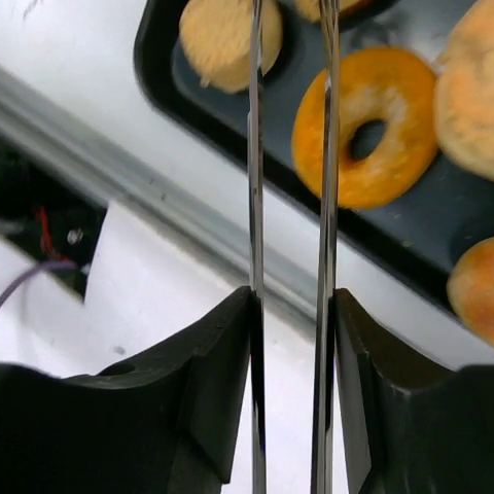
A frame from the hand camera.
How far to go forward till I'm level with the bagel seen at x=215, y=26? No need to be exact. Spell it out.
eighteen centimetres
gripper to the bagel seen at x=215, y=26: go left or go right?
left
